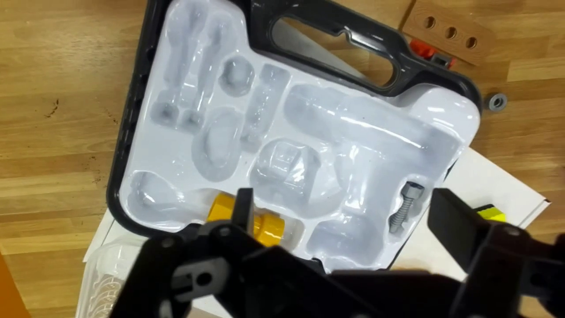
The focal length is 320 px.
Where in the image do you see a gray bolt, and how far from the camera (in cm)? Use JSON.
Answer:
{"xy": [404, 210], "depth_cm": 30.4}

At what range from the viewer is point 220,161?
28.2 cm

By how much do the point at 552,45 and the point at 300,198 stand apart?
39.2cm

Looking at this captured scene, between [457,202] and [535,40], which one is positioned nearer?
[457,202]

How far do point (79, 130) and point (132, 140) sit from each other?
0.643 feet

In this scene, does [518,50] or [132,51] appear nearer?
[132,51]

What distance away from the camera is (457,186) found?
357mm

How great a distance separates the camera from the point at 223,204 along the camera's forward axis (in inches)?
11.00

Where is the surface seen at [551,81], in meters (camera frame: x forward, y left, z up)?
(0.438, -0.363, 0.106)

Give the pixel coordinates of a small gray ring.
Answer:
[491,102]

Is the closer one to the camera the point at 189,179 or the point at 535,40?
the point at 189,179

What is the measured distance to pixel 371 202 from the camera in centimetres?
32.8

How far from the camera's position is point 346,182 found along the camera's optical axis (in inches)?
12.54

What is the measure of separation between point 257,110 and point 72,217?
350 millimetres

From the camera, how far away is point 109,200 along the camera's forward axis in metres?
0.277

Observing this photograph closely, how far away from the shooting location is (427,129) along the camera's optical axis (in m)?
0.278

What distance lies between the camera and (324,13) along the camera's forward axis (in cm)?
24.0

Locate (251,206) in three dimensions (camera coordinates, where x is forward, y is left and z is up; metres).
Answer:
(0.138, 0.013, -0.020)

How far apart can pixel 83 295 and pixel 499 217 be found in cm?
43.6
